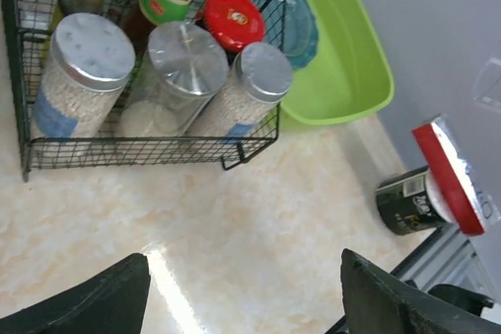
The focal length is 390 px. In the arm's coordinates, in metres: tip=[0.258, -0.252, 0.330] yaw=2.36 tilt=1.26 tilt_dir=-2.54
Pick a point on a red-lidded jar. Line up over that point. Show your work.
Red-lidded jar: at (232, 18)
Going straight down, the gripper lands at: (101, 316)
Error right in the image: about 0.060 m
Error up in the image: about 0.271 m
Image right, in the arm's axes = (cos(yaw), sin(yaw)) = (cos(2.36), sin(2.36)) = (-0.710, 0.704)
Image up, in the arm's axes = (-sin(yaw), cos(yaw)) = (-0.704, -0.710)
Move = error right * image right + error up * image up = 0.060 * (-0.710, 0.704) + 0.271 * (-0.704, -0.710) = (-0.233, -0.150) m
Goal = tip + move = (0.258, -0.252) + (-0.233, -0.150) = (0.025, -0.402) m
Distance to move = sqrt((-0.233)^2 + (-0.150)^2) = 0.277 m
Lined up already (within 0.02 m)? 0.277 >= 0.02, so no
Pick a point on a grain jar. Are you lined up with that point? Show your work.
Grain jar: at (260, 75)
Going straight down, the gripper lands at: (101, 316)
Error right in the image: about 0.084 m
Error up in the image: about 0.203 m
Image right, in the arm's axes = (cos(yaw), sin(yaw)) = (cos(2.36), sin(2.36)) = (-0.710, 0.704)
Image up, in the arm's axes = (-sin(yaw), cos(yaw)) = (-0.704, -0.710)
Move = error right * image right + error up * image up = 0.084 * (-0.710, 0.704) + 0.203 * (-0.704, -0.710) = (-0.203, -0.085) m
Goal = tip + move = (0.258, -0.252) + (-0.203, -0.085) = (0.055, -0.337) m
Distance to move = sqrt((-0.203)^2 + (-0.085)^2) = 0.220 m
Lined up (within 0.02 m)? 0.220 >= 0.02, so no
